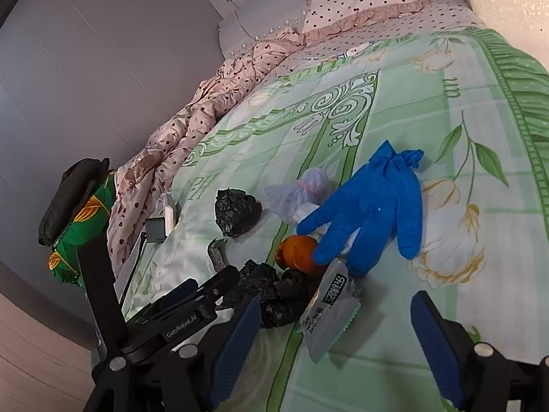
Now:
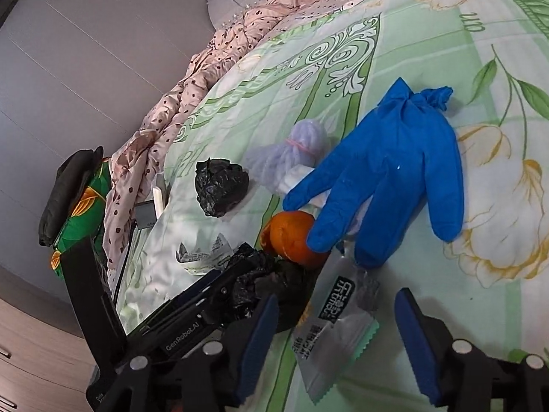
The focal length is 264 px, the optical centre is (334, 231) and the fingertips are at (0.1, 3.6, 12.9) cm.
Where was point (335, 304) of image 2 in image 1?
[333, 291]
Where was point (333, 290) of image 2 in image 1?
[333, 282]
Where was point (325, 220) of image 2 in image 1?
[326, 243]
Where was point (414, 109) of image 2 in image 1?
[392, 168]
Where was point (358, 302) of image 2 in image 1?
[348, 290]
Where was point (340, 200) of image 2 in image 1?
[338, 229]
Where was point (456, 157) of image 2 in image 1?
[418, 203]
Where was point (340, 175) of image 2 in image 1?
[338, 212]
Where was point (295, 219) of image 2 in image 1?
[303, 241]
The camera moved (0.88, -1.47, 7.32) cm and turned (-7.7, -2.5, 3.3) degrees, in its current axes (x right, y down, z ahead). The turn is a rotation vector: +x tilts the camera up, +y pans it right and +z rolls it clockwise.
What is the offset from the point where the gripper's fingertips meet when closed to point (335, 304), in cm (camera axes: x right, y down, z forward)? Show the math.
Match in image 1: (333, 291)
Lens distortion: small
Without the rotation = (333, 291) rotated by (7.7, 2.5, -3.3) degrees = (347, 254)
Disparity in y = 254 - 304 = -50 px
Pixels from centre = 254 - 231 = 23 px
Depth = (focal length * move down - pixels from centre * move ahead) / disparity = (264 * (-1.47) - 23 * 7.32) / (-50) = (-388.08 - 168.36) / (-50) = -556.44 / (-50) = 11.1 cm
Right of the camera = (x - centre x) * depth / focal length = (335 - 334) * 11.1 / 264 = 0.0 cm
Down from the camera = (y - centre y) * depth / focal length = (304 - 231) * 11.1 / 264 = 3.1 cm
From the fingertips = (right, down, depth) - fingertips = (0.0, 3.1, 11.1) - (0.1, 3.6, 12.9) = (-0.1, -0.5, -1.8) cm
If I closed now, would that point be between the fingertips? yes
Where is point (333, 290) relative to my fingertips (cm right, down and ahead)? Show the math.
Match in image 1: (333, 282)
Lens distortion: small
Without the rotation = (333, 282) rotated by (7.7, 2.5, -3.3) degrees = (346, 246)
Disparity in y = 246 - 290 = -44 px
Pixels from centre = 246 - 231 = 15 px
Depth = (focal length * move down - pixels from centre * move ahead) / disparity = (264 * (-1.47) - 15 * 7.32) / (-44) = (-388.08 - 109.8) / (-44) = -497.88 / (-44) = 11.3 cm
Right of the camera = (x - centre x) * depth / focal length = (333 - 334) * 11.3 / 264 = 0.0 cm
Down from the camera = (y - centre y) * depth / focal length = (290 - 231) * 11.3 / 264 = 2.5 cm
From the fingertips = (right, down, depth) - fingertips = (0.0, 2.5, 11.3) - (0.1, 3.6, 12.9) = (-0.1, -1.1, -1.6) cm
If I closed now, would that point be between the fingertips? maybe
